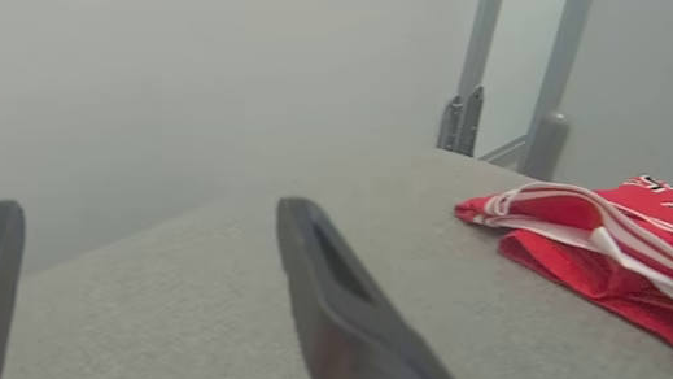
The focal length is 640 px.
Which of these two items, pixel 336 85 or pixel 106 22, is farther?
pixel 336 85

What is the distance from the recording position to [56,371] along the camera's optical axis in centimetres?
29.7

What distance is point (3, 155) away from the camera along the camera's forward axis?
578 millimetres

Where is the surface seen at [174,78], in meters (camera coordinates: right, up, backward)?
(-0.177, 0.122, -0.704)

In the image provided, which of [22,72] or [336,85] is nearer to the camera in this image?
[22,72]

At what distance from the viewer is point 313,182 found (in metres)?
0.533

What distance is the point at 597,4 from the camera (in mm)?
1066

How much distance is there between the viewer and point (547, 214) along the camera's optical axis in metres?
0.464

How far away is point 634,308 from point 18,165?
20.10 inches

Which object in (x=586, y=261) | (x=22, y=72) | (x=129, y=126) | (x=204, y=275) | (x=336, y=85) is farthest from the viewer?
(x=336, y=85)

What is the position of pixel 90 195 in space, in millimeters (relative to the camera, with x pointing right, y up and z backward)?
(-267, -10, -680)

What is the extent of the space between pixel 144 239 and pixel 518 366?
0.756ft

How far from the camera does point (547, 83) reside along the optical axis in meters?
1.144

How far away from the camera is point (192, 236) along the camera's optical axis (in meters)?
0.437

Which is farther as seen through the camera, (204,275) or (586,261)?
(586,261)

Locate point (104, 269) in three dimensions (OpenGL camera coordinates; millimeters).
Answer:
(-142, -52, -389)

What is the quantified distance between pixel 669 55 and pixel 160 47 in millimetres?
727

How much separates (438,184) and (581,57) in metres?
0.654

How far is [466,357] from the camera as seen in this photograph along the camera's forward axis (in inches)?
14.09

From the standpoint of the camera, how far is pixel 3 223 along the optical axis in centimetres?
8.7

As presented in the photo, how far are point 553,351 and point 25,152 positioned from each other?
47.9cm

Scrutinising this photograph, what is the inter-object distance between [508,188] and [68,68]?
0.410 m

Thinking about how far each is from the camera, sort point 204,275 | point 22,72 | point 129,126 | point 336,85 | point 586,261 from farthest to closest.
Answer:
1. point 336,85
2. point 129,126
3. point 22,72
4. point 586,261
5. point 204,275
